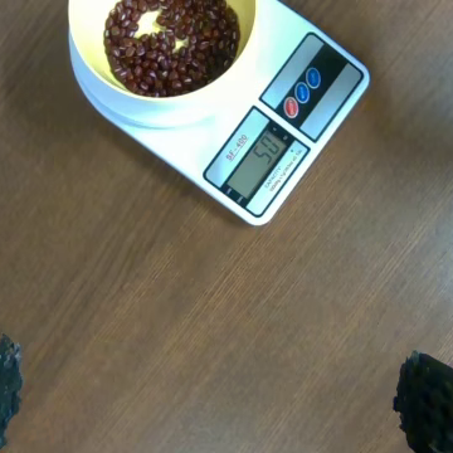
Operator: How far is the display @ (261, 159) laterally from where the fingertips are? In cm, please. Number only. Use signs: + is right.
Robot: 3.5
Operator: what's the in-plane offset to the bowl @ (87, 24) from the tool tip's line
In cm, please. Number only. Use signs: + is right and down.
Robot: [-8.5, -7.4]
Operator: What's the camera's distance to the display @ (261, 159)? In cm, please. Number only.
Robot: 31.2
